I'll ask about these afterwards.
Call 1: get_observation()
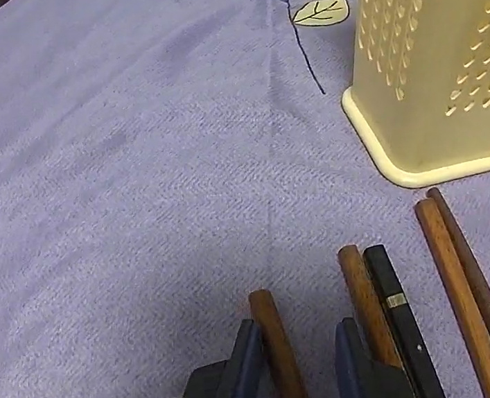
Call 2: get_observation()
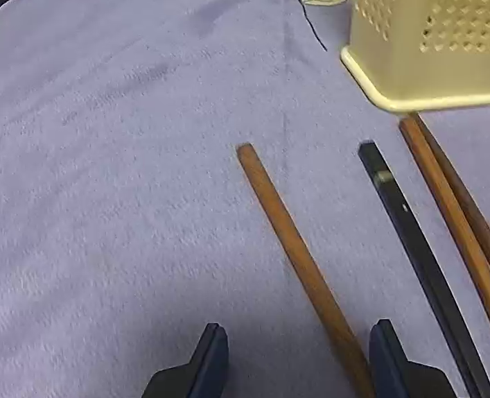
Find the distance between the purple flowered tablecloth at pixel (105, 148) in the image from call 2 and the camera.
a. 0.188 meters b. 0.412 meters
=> a
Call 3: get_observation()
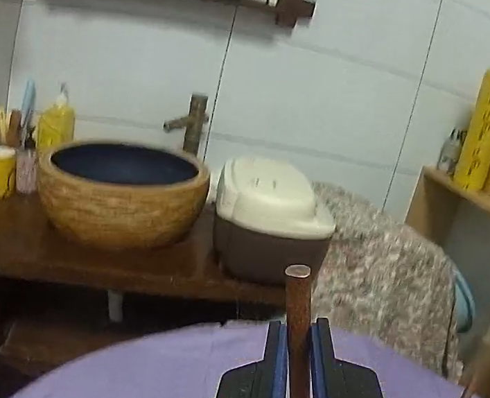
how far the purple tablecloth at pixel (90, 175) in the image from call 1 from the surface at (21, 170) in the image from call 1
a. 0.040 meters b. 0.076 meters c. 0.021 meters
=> a
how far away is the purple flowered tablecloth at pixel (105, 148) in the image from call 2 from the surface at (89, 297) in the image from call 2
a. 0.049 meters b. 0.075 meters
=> b
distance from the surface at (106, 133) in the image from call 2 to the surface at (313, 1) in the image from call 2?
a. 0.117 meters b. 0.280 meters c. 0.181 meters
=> c
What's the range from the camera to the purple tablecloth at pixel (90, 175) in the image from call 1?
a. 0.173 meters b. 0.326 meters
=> a
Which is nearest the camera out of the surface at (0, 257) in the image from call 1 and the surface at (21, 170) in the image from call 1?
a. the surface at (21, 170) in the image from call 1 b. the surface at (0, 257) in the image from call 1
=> b
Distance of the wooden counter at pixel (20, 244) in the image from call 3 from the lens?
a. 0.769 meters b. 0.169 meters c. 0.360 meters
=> a
